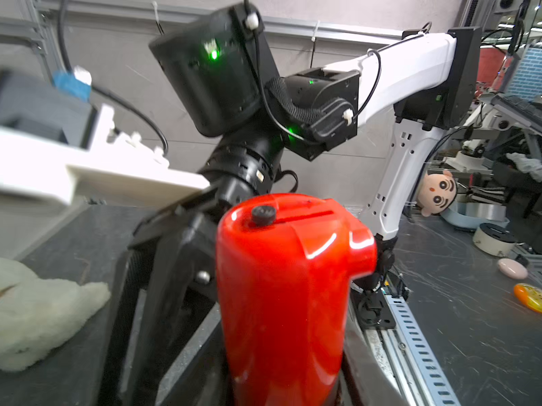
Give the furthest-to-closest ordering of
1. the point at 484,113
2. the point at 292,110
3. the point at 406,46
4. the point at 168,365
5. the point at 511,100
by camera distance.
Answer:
the point at 484,113
the point at 511,100
the point at 406,46
the point at 292,110
the point at 168,365

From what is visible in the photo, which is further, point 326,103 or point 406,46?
point 406,46

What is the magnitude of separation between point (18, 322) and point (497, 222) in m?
1.109

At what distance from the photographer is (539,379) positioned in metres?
0.372

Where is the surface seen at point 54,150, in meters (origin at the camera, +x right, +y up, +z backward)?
(-0.078, 0.018, -0.087)

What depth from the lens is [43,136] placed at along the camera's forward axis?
3.74 inches

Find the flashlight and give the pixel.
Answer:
[287,281]

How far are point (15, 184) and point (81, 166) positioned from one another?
0.058ft

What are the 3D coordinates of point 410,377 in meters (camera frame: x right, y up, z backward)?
(0.232, -0.271, -0.374)

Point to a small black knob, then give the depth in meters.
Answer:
(263,213), 0.061 meters

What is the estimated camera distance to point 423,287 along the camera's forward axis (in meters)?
0.523

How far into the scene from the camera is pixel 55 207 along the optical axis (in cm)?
9.1

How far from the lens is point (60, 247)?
0.574 metres

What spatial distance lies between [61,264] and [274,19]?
2.347 feet

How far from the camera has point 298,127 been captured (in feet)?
0.610

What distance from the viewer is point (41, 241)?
0.589 meters

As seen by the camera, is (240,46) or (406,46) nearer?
(240,46)

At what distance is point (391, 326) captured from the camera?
0.437 m

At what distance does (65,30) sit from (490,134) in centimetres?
123.0
